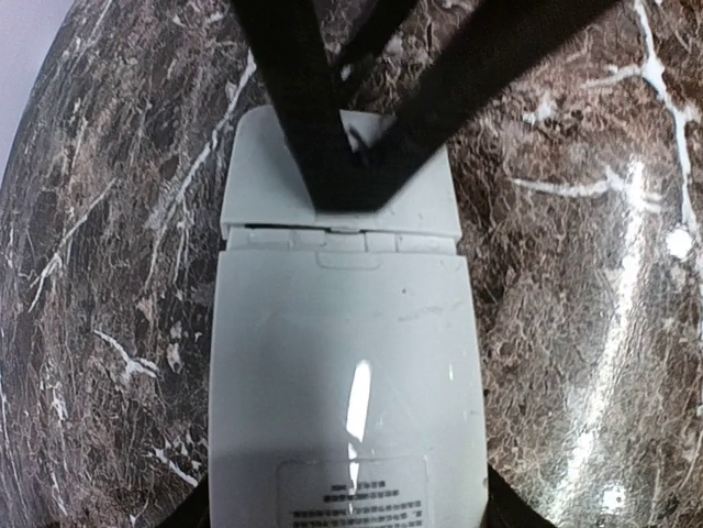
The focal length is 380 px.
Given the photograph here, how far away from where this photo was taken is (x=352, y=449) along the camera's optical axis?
2.38 inches

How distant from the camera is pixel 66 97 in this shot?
276mm

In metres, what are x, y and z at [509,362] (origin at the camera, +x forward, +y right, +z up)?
(0.137, 0.066, -0.039)

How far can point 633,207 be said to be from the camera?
0.124 metres

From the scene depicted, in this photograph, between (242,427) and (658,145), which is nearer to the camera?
(242,427)

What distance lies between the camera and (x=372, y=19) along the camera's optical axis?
91mm

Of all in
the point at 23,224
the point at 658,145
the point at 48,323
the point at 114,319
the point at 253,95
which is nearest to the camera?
the point at 658,145

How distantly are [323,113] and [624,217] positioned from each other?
13.8 centimetres

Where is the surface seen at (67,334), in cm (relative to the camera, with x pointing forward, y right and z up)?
(23.3, -21.1, -5.3)

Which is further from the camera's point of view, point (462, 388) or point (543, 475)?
point (543, 475)

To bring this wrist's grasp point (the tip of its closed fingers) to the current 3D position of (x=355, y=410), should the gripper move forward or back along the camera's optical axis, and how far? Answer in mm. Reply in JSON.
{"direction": "back", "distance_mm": 30}

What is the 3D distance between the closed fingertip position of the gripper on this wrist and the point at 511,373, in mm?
79

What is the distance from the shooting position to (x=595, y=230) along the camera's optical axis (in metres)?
0.129

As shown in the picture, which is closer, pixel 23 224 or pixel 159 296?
pixel 159 296

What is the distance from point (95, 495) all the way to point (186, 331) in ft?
0.611

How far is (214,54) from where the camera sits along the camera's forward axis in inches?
8.14

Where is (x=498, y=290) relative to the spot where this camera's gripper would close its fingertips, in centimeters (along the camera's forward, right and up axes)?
(4.9, 6.0, 4.4)

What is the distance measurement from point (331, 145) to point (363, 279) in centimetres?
2.5

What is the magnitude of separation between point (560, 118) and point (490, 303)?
0.087 metres

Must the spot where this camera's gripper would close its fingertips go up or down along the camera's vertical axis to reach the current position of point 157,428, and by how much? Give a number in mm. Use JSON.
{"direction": "down", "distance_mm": 44}

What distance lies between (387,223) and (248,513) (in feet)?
0.202

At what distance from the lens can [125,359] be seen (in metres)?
0.207

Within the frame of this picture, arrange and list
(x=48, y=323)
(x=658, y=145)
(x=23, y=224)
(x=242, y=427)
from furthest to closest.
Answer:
(x=23, y=224) → (x=48, y=323) → (x=658, y=145) → (x=242, y=427)

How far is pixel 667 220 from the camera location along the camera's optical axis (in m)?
0.117

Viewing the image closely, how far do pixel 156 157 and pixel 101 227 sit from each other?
0.067 metres

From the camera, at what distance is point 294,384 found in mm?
63

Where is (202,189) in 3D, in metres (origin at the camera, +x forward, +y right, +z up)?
(0.196, -0.077, 0.042)
